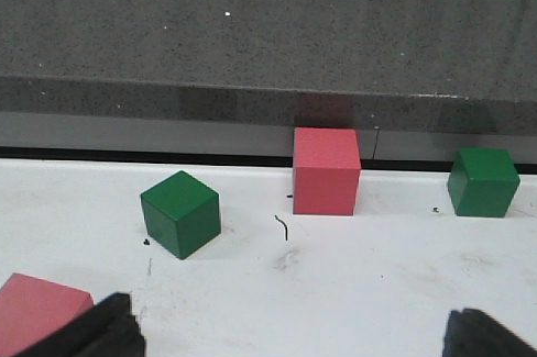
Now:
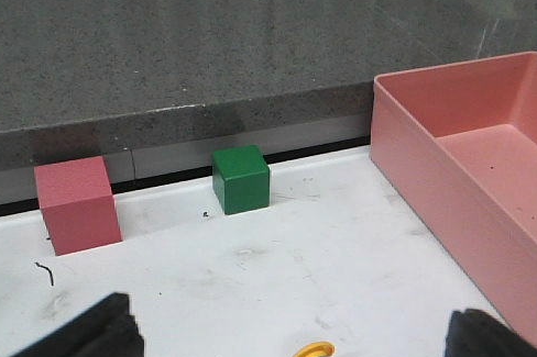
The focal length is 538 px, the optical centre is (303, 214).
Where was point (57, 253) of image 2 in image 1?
[294, 211]
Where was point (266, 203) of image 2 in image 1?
[502, 214]
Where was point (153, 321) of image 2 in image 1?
[373, 301]
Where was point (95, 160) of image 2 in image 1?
[348, 133]
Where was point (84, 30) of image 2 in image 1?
[357, 6]
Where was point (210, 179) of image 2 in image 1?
[447, 175]
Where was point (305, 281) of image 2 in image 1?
[535, 308]
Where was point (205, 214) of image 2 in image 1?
[435, 210]
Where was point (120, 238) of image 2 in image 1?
[351, 213]
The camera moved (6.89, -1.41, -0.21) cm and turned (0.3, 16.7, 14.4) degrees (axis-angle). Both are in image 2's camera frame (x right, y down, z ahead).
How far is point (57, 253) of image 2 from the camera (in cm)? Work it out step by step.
In image 1: (294, 211)
Lens distortion: small
Corrected for the turn = (294, 211) rotated by (-0.3, -16.7, -14.4) degrees = (133, 237)
Shift in x = 133 − 57 = 76 px
Pixels from centre = 133 − 303 = -170 px
Depth = (focal length × move right − pixels from centre × move ahead) ÷ shift = (538 × 6.89 − (-170) × (-0.21)) ÷ 76 = (3706.82 − 35.7) ÷ 76 = 3671.12 ÷ 76 = 48.3 cm
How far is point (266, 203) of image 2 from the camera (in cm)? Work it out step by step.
In image 1: (502, 214)
Lens distortion: small
Corrected for the turn = (502, 214) rotated by (-0.3, -16.7, -14.4) degrees = (333, 189)
Shift in x = 333 − 266 = 67 px
Pixels from centre = 333 − 303 = 30 px
Depth = (focal length × move right − pixels from centre × move ahead) ÷ shift = (538 × 6.89 − 30 × (-0.21)) ÷ 67 = (3706.82 − (-6.3)) ÷ 67 = 3713.12 ÷ 67 = 55.4 cm
